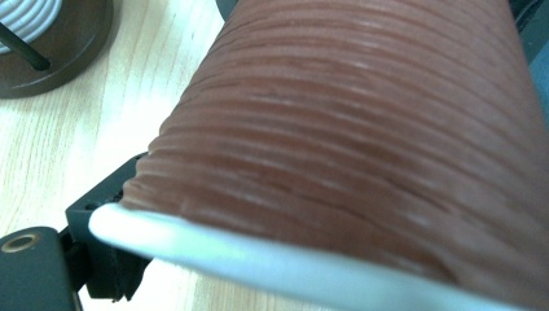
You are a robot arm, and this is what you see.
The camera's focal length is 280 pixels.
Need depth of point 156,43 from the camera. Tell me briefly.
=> Roughly 170 millimeters.
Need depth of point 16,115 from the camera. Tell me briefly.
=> Roughly 151 millimeters.
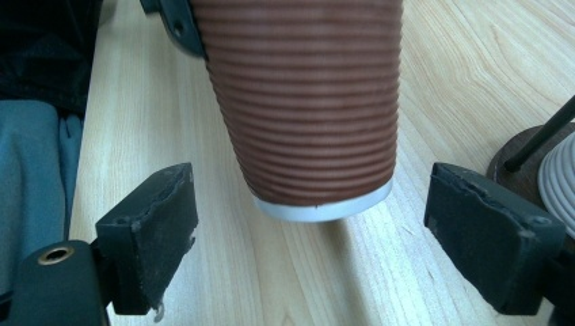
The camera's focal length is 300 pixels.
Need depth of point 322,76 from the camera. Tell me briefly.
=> Roughly 85 millimeters.
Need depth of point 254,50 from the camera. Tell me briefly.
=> Roughly 85 millimeters.
